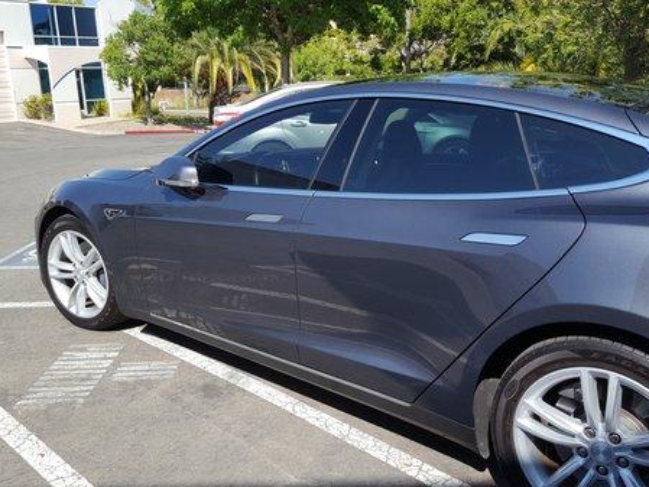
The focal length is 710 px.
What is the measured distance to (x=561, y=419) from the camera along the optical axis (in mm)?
2405

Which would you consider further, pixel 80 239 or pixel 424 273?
pixel 80 239

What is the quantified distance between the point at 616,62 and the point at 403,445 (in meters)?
14.1

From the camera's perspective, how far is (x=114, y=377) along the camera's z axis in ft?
12.9

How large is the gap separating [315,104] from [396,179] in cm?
65

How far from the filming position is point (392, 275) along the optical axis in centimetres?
270

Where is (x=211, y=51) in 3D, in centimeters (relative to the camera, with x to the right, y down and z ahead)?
(-492, -839, 3089)

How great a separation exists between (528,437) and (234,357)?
6.69 ft

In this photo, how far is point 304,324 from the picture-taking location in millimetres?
3114

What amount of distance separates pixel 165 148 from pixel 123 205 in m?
15.7

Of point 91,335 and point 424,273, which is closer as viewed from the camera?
point 424,273

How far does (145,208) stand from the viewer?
3.81 metres

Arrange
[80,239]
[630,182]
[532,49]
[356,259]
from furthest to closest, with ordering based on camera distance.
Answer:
[532,49] → [80,239] → [356,259] → [630,182]

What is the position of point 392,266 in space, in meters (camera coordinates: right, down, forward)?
(0.26, 0.09, 2.69)

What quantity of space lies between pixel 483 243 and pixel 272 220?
1.04 m

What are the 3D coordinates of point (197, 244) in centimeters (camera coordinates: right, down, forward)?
(-63, 1, 349)

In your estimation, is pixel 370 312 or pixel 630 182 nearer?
pixel 630 182

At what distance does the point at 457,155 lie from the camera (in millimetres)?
2771

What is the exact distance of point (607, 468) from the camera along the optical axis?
7.73 feet

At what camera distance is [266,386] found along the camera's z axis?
3.76 metres

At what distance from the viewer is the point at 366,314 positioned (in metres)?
2.84

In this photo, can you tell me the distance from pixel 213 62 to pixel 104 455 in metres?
29.3

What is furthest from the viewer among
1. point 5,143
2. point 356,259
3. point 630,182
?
point 5,143
